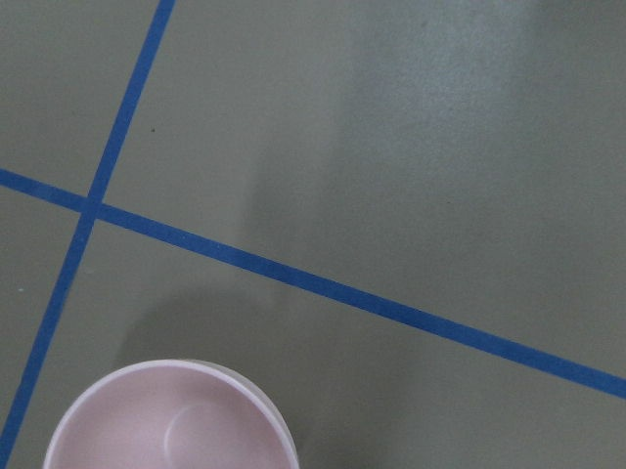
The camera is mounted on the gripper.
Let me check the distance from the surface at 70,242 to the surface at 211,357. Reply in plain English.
The distance separating the surface at 70,242 and the surface at 211,357 is roughly 10.6 centimetres.

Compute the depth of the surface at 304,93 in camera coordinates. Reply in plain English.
In this image, the depth of the surface at 304,93 is roughly 25.3 centimetres.

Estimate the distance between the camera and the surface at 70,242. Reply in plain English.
The distance between the lens and the surface at 70,242 is 26.2 centimetres.

